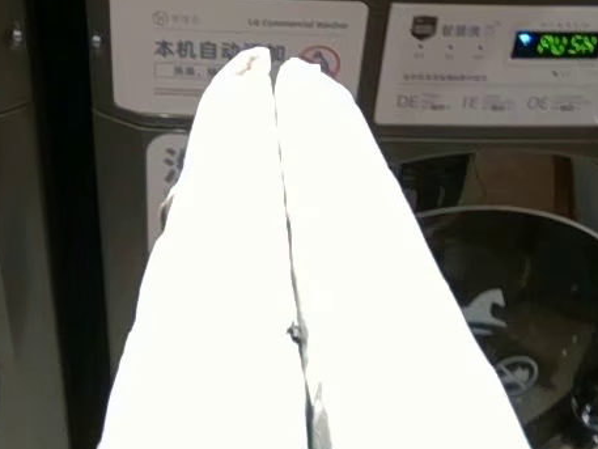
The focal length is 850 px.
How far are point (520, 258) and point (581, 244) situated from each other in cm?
5.6

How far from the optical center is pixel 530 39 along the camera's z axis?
0.662m

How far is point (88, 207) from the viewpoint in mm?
828

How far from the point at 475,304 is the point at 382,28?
13.01 inches

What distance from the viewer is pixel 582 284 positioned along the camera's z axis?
0.863m

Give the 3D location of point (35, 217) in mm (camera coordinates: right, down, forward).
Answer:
(-240, -6, 767)

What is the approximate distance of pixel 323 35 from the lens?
0.641m

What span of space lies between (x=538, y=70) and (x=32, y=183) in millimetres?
431

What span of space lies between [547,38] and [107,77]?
1.111 feet

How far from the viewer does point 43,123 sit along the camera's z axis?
0.719 m

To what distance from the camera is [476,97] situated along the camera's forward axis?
0.691 m

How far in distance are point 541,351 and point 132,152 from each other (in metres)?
0.472

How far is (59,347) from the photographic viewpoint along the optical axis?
0.886 metres

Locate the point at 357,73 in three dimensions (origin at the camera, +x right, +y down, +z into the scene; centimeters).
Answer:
(4.4, -11.7, 66.5)

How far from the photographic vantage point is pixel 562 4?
2.115ft

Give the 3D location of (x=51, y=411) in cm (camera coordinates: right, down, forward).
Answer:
(-27.1, 20.4, 93.7)

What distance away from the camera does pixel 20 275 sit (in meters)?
0.802
